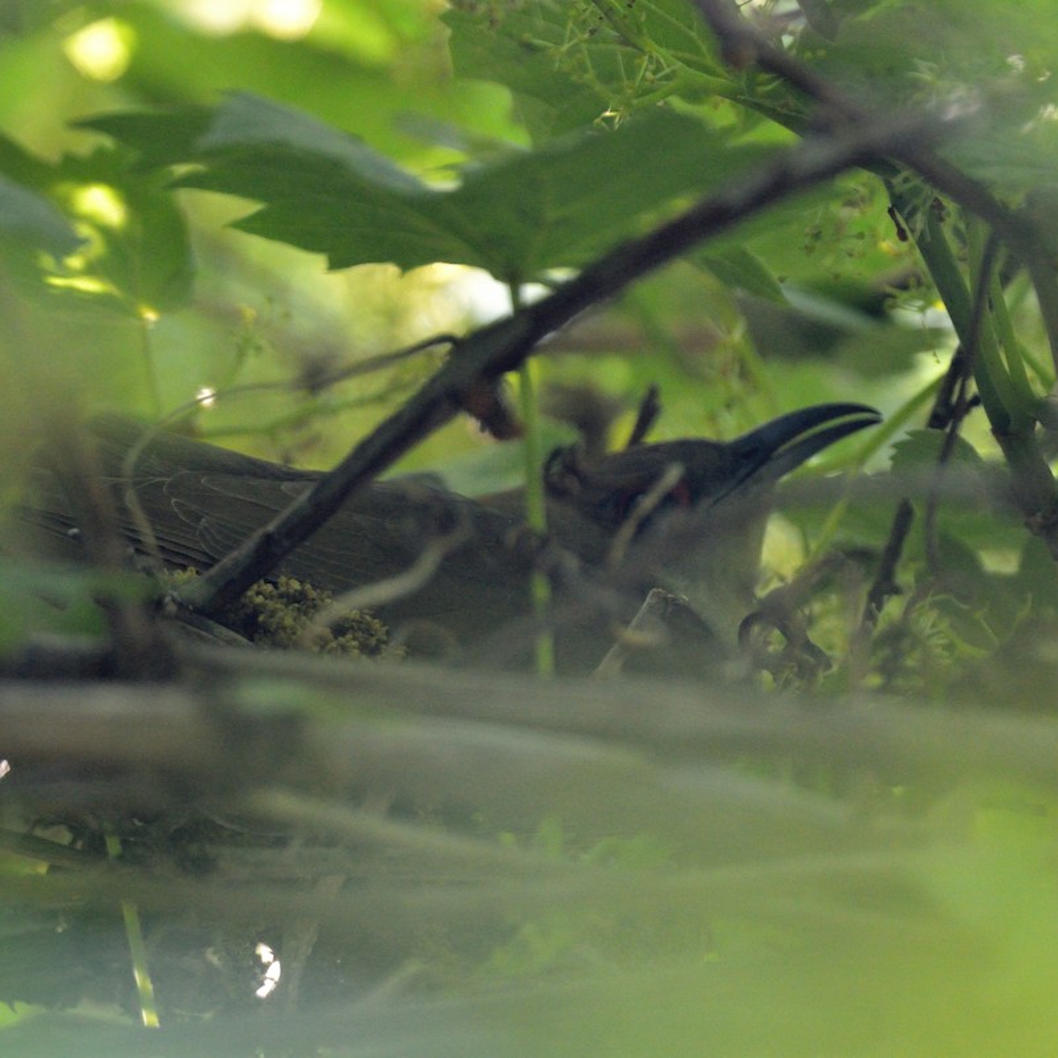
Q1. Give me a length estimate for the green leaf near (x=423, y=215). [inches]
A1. Maybe 4.1 inches.

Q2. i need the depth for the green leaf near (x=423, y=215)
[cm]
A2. 31.9 centimetres or so.

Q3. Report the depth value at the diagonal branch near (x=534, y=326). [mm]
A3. It's roughly 289 millimetres from the lens.

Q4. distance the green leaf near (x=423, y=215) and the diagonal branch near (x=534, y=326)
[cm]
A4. That's roughly 4.1 centimetres.

